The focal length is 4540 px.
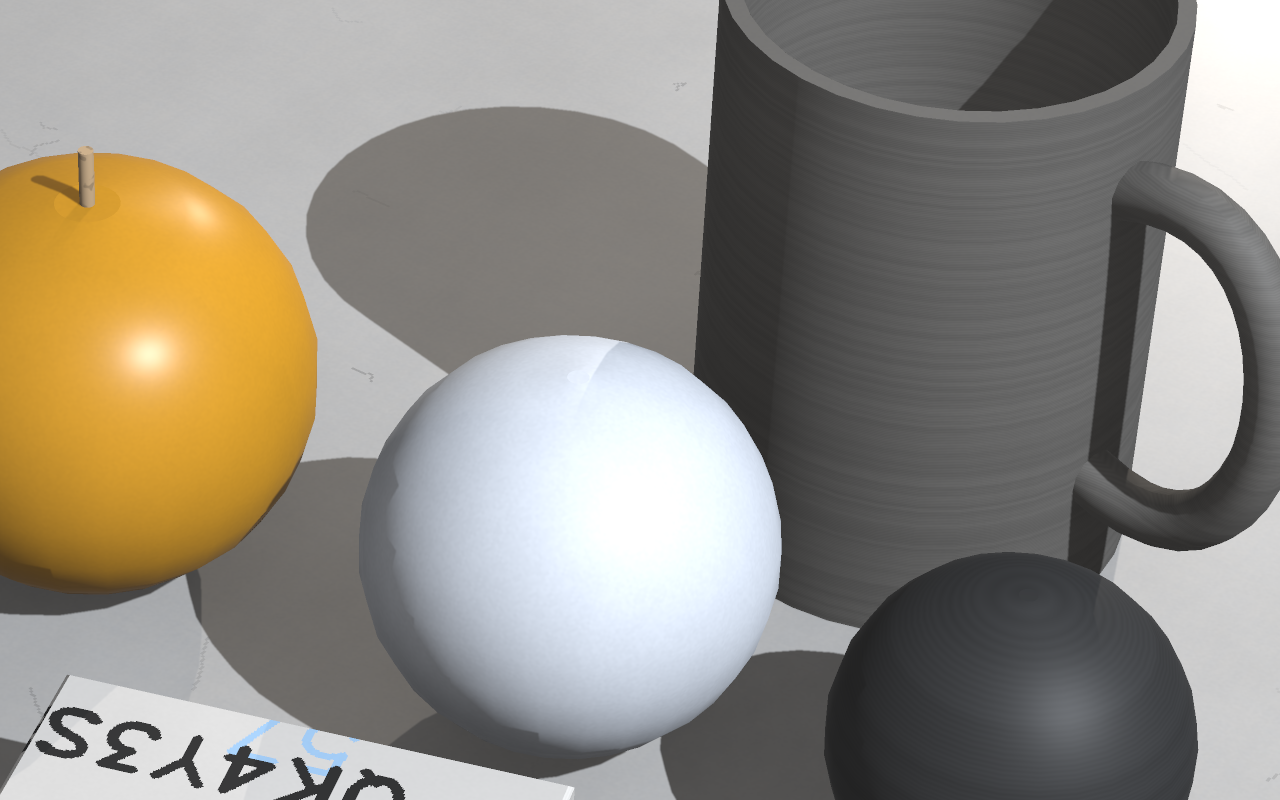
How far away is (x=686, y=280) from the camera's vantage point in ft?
2.725

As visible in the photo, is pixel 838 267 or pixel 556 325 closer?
pixel 838 267

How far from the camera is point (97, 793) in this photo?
67.3cm

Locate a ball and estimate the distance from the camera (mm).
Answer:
(570, 546), 682 mm

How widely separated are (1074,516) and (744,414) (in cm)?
5.8

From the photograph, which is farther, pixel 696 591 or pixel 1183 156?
pixel 1183 156

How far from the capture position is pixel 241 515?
73.2 cm

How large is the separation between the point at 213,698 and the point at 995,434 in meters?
0.133

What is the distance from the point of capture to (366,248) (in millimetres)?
834

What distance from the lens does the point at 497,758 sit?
0.725 metres

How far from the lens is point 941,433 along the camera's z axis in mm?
728

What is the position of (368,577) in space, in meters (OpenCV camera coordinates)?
(-0.042, 0.028, 0.704)

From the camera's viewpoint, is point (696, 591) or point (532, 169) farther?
point (532, 169)

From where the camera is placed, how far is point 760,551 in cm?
70.0

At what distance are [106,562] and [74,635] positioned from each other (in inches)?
0.98

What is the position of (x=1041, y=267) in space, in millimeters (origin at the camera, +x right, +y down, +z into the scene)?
(63, -21, 711)

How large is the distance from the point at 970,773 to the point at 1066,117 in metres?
0.104

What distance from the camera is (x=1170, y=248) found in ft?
2.775
